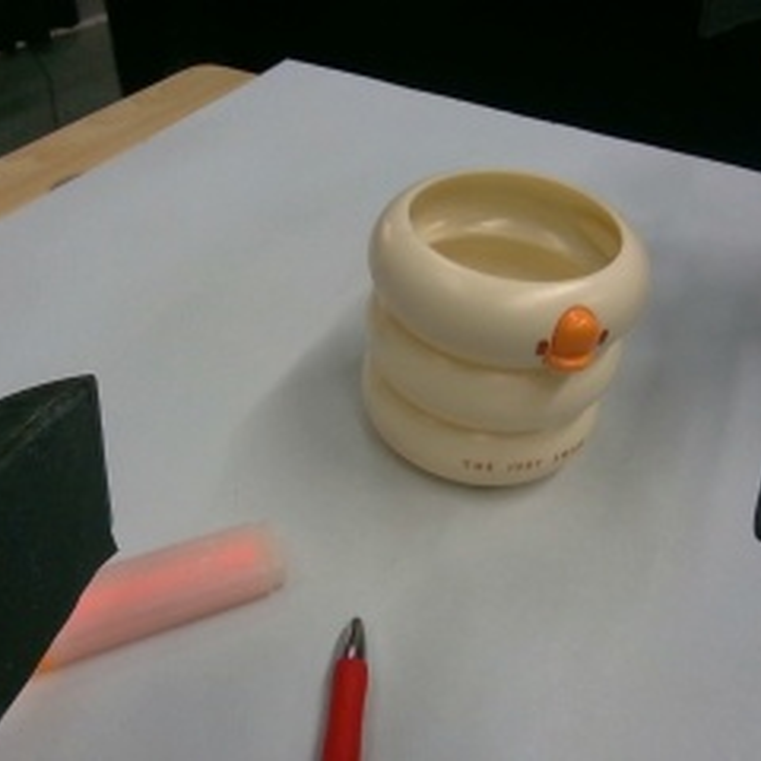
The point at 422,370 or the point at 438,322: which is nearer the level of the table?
point at 422,370
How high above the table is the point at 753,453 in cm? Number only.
0.0
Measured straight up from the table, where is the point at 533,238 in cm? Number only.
7.6
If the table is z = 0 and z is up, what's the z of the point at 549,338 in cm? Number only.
8.6
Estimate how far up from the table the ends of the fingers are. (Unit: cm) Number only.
14.4
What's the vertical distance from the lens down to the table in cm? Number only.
22.7
